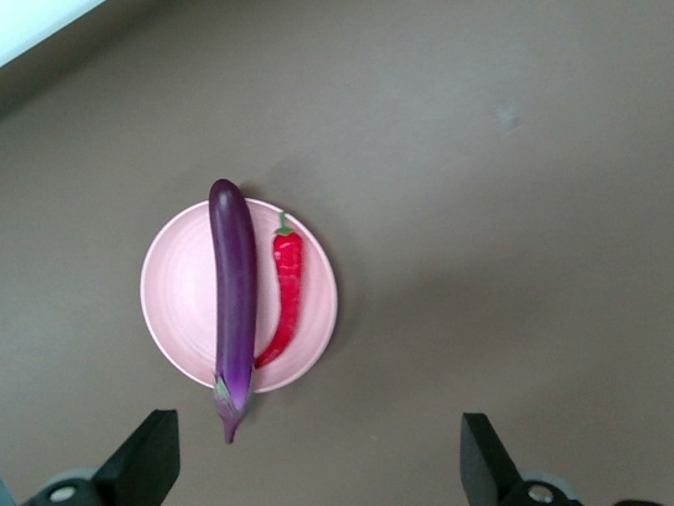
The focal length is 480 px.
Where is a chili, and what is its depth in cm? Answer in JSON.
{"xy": [286, 297], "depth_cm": 46.8}
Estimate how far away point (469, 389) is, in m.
0.484
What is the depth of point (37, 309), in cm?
52.3
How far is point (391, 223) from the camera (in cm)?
47.0
